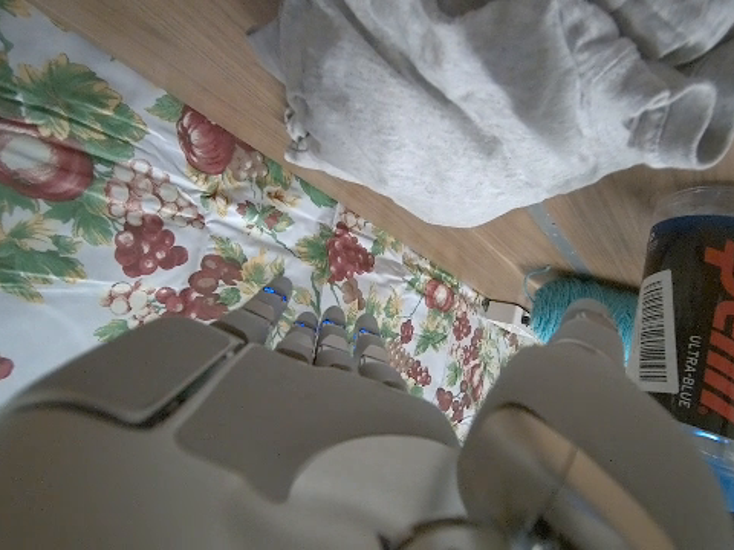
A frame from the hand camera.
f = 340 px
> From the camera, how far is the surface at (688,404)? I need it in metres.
roughly 0.183m
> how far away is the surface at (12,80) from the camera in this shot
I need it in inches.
roughly 11.4in
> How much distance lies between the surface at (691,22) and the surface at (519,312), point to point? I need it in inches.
roughly 28.0in
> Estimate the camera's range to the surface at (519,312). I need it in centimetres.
roughly 74.5cm
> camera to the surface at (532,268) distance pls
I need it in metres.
roughly 0.482m
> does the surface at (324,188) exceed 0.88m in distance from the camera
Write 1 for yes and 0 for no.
0
